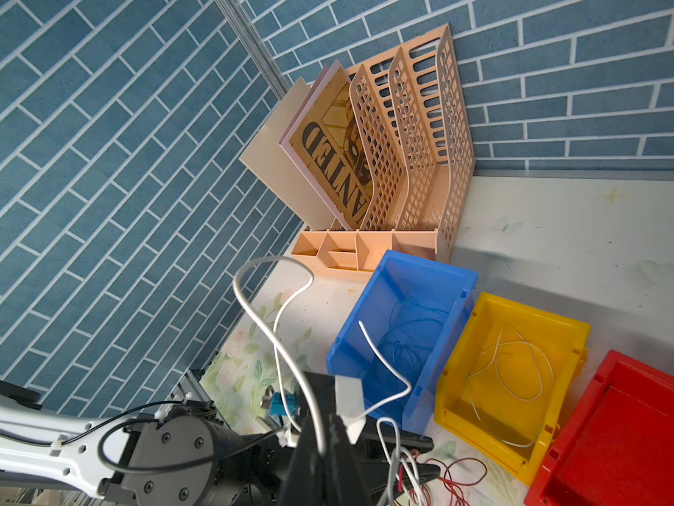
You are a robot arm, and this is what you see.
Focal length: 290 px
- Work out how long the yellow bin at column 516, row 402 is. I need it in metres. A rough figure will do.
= 0.18
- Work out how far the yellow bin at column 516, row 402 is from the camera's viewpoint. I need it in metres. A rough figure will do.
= 0.39
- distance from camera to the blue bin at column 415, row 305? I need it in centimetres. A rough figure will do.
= 54
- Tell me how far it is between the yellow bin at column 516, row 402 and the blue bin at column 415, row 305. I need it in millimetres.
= 202
